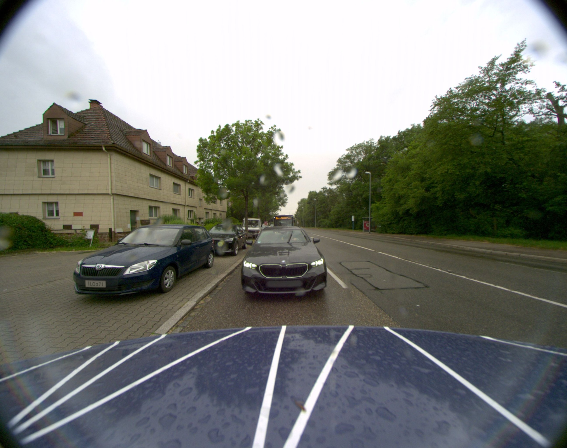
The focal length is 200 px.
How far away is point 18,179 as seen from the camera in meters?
12.5

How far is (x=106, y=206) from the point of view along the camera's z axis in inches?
508

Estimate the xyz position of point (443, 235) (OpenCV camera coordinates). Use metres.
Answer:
(17.36, 0.96, 21.74)

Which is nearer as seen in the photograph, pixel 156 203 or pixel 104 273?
pixel 104 273

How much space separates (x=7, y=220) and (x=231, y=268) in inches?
487

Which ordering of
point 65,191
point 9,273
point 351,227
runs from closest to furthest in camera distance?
point 9,273 < point 65,191 < point 351,227

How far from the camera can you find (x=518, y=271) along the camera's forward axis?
21.7 ft

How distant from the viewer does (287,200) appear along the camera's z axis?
40826mm

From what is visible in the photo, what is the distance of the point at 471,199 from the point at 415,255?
42.2 ft

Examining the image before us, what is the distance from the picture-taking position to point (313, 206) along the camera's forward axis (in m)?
72.4

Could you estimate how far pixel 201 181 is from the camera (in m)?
13.9

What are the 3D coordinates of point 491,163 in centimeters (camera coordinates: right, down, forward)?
(1375, -418, 1323)

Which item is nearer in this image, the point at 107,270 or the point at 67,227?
the point at 107,270

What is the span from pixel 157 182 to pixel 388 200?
33544 mm

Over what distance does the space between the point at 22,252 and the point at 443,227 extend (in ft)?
107

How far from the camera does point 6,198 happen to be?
12.7 m

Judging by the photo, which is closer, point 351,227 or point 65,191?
point 65,191

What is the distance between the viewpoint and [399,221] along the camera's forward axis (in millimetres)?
28515

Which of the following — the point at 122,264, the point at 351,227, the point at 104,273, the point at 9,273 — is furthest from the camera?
the point at 351,227

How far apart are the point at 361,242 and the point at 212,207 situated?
79.9 ft

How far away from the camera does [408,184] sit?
78.8 feet

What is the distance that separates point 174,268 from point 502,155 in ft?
62.6

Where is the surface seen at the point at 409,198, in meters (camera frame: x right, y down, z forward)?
(14.41, -3.17, 23.02)
